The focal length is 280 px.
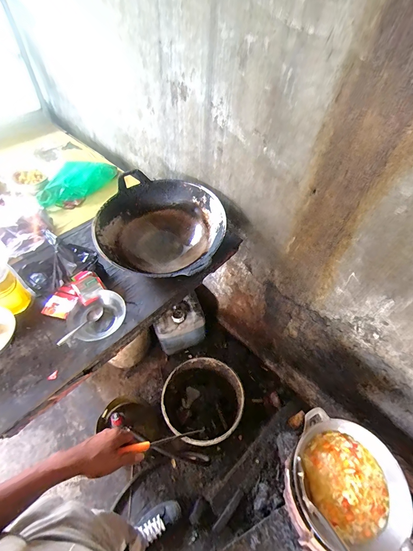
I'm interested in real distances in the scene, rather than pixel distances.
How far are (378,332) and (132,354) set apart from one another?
104.1cm

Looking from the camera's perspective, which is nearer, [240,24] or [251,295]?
[240,24]

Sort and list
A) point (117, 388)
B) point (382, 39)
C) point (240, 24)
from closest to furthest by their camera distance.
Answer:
point (382, 39) → point (240, 24) → point (117, 388)

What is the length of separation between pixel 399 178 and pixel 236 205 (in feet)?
1.639

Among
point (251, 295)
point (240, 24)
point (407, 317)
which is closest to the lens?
point (240, 24)

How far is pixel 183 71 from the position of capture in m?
0.824

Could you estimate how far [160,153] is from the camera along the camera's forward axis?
3.696 feet

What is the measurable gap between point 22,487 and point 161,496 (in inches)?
38.43

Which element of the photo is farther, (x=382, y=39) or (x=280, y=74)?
(x=280, y=74)

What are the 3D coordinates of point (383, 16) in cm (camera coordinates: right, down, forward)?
(29.2, -42.9, 45.6)

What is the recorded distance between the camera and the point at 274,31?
586mm

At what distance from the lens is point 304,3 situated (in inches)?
20.63

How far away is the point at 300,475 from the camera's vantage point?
62.3 cm

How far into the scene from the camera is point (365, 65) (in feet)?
1.656

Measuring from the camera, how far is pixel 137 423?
115.2 centimetres

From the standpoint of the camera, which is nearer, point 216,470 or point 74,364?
point 74,364

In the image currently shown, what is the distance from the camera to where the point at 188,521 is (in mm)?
1073

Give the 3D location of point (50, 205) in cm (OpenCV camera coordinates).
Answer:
(-61.9, -27.6, 109.4)

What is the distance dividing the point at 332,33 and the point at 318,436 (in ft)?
2.996

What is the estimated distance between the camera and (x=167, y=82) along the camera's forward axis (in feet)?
2.946

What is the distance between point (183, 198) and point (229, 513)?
0.979 meters

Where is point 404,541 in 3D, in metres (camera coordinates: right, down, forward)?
(0.432, 0.578, 0.600)

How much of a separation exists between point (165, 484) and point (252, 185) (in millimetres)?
1248
